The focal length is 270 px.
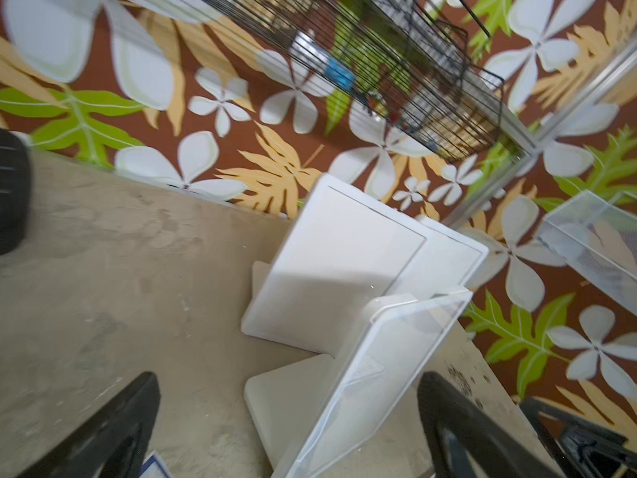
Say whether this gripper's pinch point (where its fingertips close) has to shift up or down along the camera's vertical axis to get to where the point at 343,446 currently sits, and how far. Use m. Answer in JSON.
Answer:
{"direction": "down", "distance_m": 0.158}

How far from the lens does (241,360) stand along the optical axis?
31.8cm

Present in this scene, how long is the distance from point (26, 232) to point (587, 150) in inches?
39.91

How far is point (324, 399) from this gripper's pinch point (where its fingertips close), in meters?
0.112

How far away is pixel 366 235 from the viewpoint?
314mm

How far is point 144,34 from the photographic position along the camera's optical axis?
334mm

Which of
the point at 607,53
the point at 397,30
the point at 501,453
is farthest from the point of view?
the point at 607,53

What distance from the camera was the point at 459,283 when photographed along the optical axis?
47.3 centimetres

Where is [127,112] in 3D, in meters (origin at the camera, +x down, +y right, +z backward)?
(-0.183, -0.295, -0.383)

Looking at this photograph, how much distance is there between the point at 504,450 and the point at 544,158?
85.7 centimetres

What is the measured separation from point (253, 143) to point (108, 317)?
34.5 centimetres

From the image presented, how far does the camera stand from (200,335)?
30.9cm

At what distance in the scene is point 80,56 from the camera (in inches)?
12.73

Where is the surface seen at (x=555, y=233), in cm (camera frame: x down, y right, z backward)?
(-1.0, 44.2, -54.9)

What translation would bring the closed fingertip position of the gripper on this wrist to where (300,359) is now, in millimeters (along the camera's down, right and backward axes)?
(105, -17, -272)

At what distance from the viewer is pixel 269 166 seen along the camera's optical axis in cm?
52.9

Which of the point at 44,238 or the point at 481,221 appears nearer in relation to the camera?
the point at 44,238

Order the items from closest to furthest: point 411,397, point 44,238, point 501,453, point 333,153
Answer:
point 501,453
point 44,238
point 411,397
point 333,153

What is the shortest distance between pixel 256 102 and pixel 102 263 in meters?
0.322

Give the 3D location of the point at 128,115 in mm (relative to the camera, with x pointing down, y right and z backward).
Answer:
(-180, -296, -387)

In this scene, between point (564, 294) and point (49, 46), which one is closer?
point (49, 46)

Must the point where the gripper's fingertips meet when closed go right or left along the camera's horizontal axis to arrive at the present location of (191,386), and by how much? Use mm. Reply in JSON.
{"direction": "left", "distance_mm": 124}

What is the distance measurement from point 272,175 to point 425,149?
35.7cm

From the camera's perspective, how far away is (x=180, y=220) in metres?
0.411

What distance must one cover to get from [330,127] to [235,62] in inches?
7.88

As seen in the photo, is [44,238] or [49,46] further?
[49,46]

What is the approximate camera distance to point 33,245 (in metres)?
0.263
